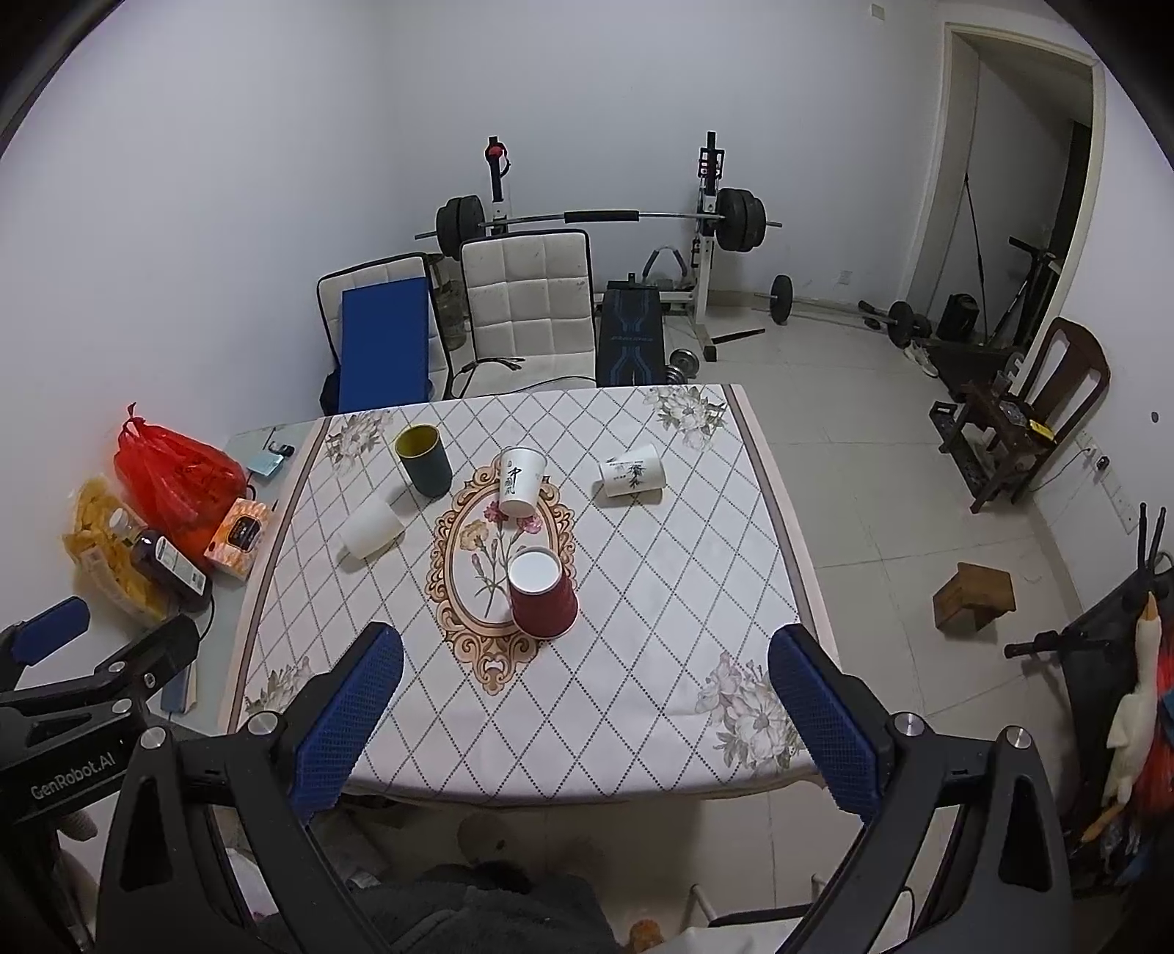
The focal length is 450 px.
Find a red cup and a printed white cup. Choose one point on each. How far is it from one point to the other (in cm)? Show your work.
Red cup: pixel (544, 601), depth ≈ 51.8 cm
Printed white cup: pixel (523, 465), depth ≈ 73.7 cm
Gap across the image ≈ 18.2 cm
Depth gap = 73.7 - 51.8 = 21.9 cm
Distance = √(gap across the image² + depth gap²) = √(18.2² + 21.9²) = 28.5 cm
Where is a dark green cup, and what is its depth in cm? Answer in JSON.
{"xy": [422, 452], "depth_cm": 70.0}
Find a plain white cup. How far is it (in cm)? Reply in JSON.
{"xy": [373, 525], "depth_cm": 67.0}
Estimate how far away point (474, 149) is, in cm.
169.1
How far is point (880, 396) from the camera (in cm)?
205.4
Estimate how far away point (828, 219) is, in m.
2.065
